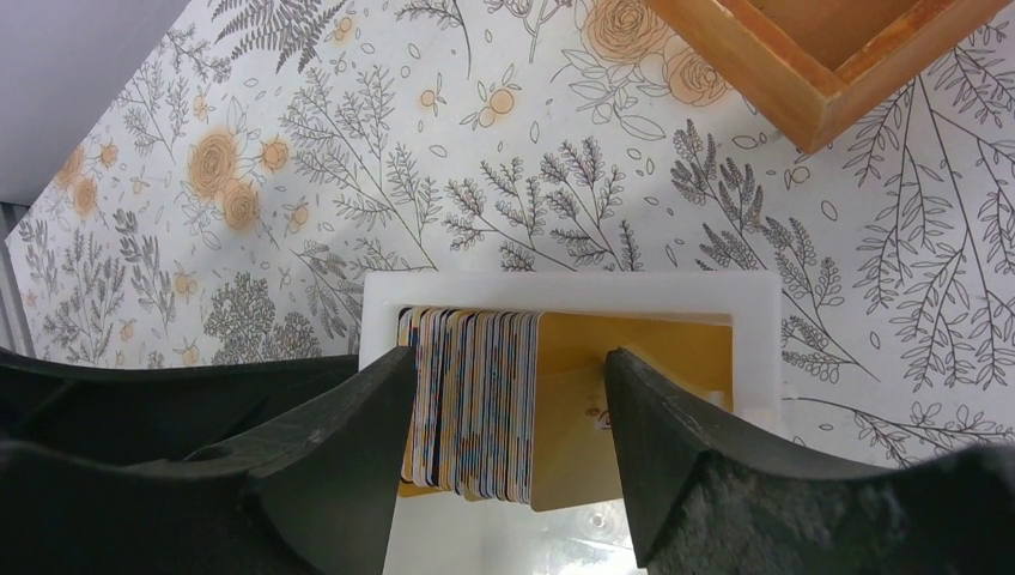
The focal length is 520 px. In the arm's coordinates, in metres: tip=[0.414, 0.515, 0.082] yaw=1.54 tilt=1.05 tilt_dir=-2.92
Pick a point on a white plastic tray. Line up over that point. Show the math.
White plastic tray: pixel (730, 298)
Going straight down, the gripper lands at: (509, 356)
Offset right in the picture: about 0.060 m
Offset up in the picture: about 0.014 m
Picture right, in the arm's axes = (cos(yaw), sin(yaw)) = (cos(1.54), sin(1.54)) = (0.031, 1.000)
Picture up, in the arm's axes = (-sin(yaw), cos(yaw)) = (-1.000, 0.031)
Move = offset right * picture right + offset up * picture up = 0.060 * (0.031, 1.000) + 0.014 * (-1.000, 0.031) = (-0.012, 0.060) m
New position = tip + move = (0.414, 0.515) + (-0.012, 0.060) = (0.402, 0.575) m
Length of the move = sqrt((-0.012)^2 + 0.060^2) = 0.061 m
Lined up before the move (within 0.02 m)? 0.061 >= 0.02, so no
